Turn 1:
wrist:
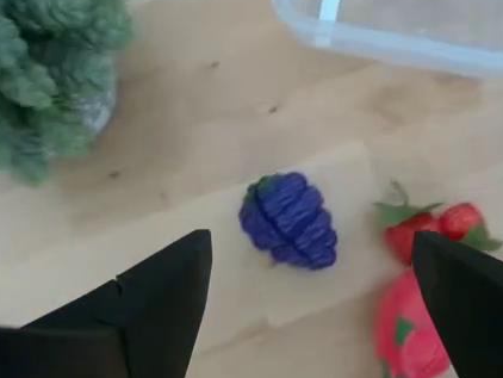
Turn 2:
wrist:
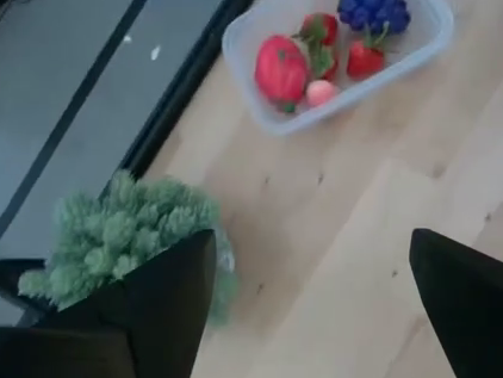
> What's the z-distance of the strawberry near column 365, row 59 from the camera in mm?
325 millimeters.
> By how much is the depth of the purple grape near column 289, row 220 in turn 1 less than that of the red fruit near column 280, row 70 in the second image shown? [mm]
122 millimeters.
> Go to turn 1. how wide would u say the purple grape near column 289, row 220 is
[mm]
46 millimeters.
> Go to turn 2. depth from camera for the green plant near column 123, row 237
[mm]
249 millimeters.
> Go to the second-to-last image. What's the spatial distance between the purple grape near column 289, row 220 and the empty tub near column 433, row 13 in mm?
185 millimeters.
